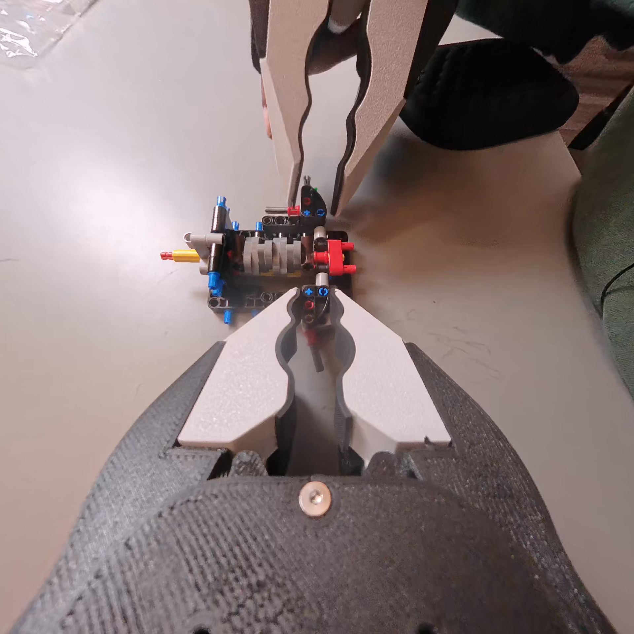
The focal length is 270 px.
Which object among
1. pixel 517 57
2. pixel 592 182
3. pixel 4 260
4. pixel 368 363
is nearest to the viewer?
pixel 368 363

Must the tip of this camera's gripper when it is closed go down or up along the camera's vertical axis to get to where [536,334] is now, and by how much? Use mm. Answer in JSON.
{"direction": "down", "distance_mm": 26}

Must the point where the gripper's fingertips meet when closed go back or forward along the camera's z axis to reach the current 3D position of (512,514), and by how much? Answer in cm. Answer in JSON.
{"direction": "back", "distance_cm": 10.1}

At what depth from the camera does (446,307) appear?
18.1 cm

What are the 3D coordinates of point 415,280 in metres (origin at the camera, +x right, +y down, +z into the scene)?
(0.069, -0.026, 0.187)

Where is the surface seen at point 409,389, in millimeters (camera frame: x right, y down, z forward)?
(27, 21, 78)

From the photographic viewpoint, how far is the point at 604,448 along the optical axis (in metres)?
0.15

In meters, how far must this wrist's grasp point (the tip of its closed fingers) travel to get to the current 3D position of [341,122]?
0.19

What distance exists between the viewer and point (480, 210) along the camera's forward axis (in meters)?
0.22

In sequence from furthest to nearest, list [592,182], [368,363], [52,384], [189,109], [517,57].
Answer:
[517,57] > [189,109] > [592,182] > [52,384] > [368,363]

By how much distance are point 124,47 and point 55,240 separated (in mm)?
227

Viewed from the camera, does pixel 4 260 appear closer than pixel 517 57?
Yes

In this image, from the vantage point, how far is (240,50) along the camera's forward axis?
271 mm

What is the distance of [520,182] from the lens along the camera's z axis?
23.2 centimetres

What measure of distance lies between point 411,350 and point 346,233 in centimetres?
11.3

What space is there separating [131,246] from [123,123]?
0.13m

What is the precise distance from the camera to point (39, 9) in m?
0.26

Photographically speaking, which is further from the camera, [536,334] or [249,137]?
[249,137]

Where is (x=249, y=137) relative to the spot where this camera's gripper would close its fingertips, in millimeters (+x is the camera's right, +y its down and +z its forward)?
(-57, -138, 74)

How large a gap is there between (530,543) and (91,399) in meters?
0.18

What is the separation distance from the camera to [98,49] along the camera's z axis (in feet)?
0.83

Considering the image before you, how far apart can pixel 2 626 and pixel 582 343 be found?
332 millimetres

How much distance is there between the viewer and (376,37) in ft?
0.39

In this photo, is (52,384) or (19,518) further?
(52,384)

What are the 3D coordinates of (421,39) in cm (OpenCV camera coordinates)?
(4.8, -12.7, 12.2)

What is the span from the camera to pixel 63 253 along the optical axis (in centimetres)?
17.3

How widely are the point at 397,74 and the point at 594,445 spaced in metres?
0.23
